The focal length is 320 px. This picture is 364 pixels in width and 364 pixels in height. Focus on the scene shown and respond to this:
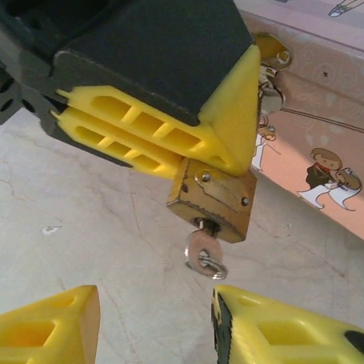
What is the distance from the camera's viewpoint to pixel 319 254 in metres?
0.17

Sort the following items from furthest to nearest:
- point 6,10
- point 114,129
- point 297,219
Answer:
point 297,219 > point 114,129 > point 6,10

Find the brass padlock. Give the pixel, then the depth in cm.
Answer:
(214, 202), 10.3 cm

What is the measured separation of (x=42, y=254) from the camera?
168mm

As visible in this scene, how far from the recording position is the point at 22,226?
178mm

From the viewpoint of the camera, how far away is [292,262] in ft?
0.56

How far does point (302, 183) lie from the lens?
16.3cm

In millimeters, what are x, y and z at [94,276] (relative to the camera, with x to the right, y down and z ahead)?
(-46, 50, 163)

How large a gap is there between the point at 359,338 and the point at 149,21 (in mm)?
84

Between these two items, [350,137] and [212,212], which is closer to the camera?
[212,212]

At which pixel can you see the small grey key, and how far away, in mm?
(202, 253), 104 mm

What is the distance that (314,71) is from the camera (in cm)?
12.4

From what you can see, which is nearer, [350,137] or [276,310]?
[276,310]

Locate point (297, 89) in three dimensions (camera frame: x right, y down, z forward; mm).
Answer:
(47, -38, 134)

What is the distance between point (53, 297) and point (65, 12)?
73 millimetres

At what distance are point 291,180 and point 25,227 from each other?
151 millimetres

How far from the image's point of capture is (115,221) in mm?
181

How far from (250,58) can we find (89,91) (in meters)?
0.05

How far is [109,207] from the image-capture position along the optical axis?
186 mm
